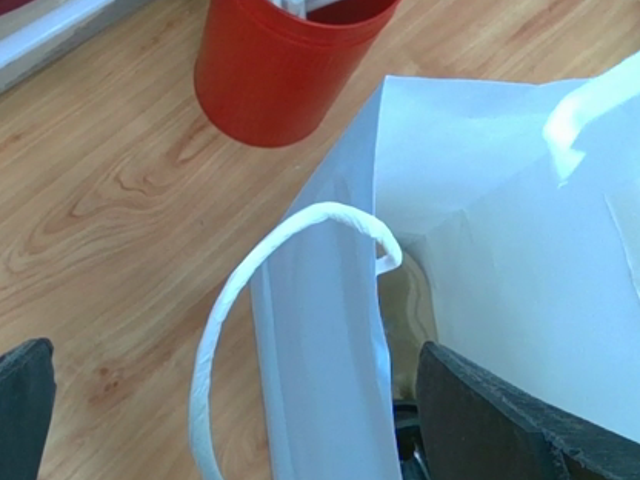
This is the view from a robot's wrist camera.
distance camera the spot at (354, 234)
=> Looks like 22.1 centimetres.
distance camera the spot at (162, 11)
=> Looks like 50.6 centimetres.
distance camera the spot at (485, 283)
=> Looks like 38.6 centimetres.
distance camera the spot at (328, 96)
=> Looks like 44.6 centimetres.
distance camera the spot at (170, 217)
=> Looks like 46.2 centimetres.
